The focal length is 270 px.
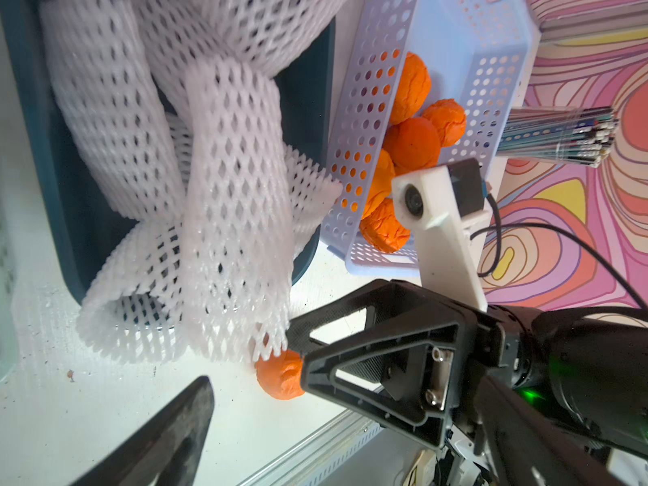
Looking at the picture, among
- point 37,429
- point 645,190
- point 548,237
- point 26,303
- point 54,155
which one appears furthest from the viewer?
point 548,237

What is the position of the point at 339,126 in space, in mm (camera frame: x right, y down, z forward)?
(17, -115, 285)

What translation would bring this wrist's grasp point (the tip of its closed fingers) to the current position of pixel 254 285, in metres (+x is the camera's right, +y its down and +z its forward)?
(-0.044, -0.028, 0.053)

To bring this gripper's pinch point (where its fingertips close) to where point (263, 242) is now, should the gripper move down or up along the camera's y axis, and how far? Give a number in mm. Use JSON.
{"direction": "up", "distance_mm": 49}

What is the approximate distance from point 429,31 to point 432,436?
412mm

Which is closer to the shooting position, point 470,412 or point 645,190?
point 470,412

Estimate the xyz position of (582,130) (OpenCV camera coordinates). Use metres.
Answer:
(0.386, -0.157, 0.373)

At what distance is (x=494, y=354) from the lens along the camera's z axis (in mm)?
138

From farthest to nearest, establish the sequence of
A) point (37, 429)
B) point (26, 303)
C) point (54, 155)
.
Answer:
1. point (37, 429)
2. point (26, 303)
3. point (54, 155)

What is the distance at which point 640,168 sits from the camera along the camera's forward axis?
1.576 ft

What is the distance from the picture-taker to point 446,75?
385mm

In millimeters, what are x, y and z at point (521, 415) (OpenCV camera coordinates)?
(54, 44, 71)

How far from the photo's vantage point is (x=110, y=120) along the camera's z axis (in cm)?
14.3

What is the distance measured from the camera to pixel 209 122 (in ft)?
0.432

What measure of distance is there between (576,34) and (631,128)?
22.5 cm

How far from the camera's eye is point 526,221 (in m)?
0.642

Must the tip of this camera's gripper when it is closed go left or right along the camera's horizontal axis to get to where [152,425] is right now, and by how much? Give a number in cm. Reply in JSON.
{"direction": "left", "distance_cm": 5.2}

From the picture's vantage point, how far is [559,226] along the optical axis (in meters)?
0.592

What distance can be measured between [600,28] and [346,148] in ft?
2.205

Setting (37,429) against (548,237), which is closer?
(37,429)

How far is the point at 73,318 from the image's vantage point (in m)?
0.213

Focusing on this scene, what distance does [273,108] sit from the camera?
14.2 centimetres

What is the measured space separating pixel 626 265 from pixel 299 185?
0.713 metres

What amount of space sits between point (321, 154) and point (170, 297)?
0.145 metres

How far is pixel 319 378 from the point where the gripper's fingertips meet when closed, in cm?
5.0

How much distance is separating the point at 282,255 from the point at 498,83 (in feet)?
1.414

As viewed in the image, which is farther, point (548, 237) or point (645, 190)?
point (548, 237)
